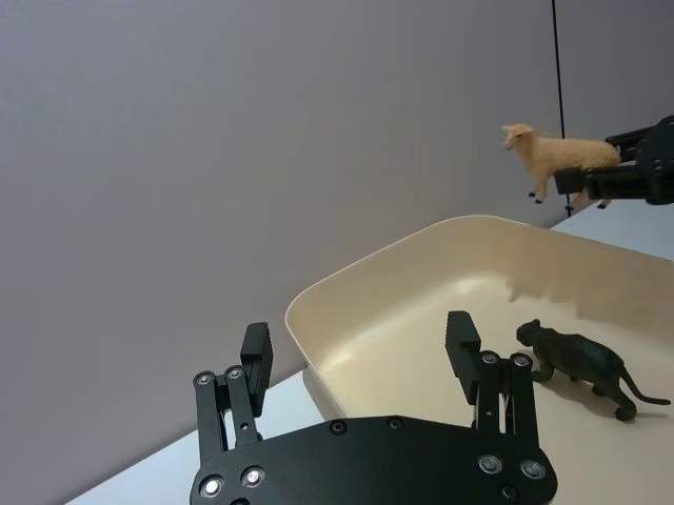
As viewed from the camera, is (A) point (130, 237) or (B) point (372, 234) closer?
(A) point (130, 237)

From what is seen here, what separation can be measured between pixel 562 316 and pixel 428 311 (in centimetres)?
12.5

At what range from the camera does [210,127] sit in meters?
0.318

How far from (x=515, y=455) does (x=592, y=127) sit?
52.9 centimetres

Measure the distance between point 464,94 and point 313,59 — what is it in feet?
0.547

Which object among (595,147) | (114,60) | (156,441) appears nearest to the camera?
(114,60)

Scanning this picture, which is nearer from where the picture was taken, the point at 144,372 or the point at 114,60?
the point at 114,60

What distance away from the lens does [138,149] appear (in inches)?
11.82

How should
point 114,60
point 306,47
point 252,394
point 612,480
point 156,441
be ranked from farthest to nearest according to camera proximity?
1. point 156,441
2. point 306,47
3. point 114,60
4. point 612,480
5. point 252,394

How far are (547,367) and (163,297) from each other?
0.302 meters

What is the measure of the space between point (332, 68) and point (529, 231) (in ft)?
0.750

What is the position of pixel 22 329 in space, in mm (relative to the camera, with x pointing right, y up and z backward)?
(-230, -61, -299)

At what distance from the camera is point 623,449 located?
26.1cm

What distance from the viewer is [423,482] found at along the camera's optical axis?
0.104 metres

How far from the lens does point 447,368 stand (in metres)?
0.358

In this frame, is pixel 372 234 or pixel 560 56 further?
pixel 560 56

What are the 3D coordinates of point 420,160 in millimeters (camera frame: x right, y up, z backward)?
(82, 86, -415)

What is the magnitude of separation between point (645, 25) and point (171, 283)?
617 mm

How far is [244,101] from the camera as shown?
32.4 centimetres

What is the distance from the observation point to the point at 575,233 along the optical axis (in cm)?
50.9

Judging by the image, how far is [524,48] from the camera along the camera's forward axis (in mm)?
434

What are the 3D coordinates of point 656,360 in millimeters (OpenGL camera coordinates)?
(236, -85, -305)

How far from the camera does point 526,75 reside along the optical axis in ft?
1.458
